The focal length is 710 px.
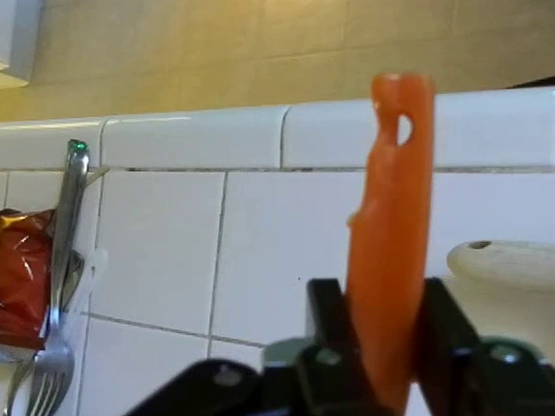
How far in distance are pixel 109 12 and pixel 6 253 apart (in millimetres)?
1797

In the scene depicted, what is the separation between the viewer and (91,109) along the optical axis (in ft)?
7.042

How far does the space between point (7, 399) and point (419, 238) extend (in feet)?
1.556

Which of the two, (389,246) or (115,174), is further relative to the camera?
(115,174)

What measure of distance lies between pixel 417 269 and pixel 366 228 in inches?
0.57

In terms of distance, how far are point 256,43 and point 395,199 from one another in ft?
5.628

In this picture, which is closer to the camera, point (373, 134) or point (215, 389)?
point (215, 389)

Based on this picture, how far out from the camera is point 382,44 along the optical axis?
5.251 feet

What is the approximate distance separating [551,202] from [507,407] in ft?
0.812

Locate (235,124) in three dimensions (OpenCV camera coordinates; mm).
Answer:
(-26, -52, 447)

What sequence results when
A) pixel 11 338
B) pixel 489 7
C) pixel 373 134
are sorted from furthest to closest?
pixel 489 7, pixel 11 338, pixel 373 134

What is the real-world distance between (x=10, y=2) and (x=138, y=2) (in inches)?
18.99

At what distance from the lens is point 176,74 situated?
196.0cm

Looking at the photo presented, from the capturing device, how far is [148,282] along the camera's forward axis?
471 mm

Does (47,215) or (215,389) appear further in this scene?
(47,215)

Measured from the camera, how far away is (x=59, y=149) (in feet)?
1.773

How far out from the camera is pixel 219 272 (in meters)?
0.438

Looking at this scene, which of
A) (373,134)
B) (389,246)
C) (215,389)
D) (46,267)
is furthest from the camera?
(46,267)

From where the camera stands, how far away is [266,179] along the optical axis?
0.427m

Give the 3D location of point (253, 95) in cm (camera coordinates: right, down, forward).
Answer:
(-6.2, -28.2, 179.5)

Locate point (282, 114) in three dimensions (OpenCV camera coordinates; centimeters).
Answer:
(0.3, -5.6, 42.8)

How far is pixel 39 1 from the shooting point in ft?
7.749

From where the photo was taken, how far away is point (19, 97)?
2370 millimetres
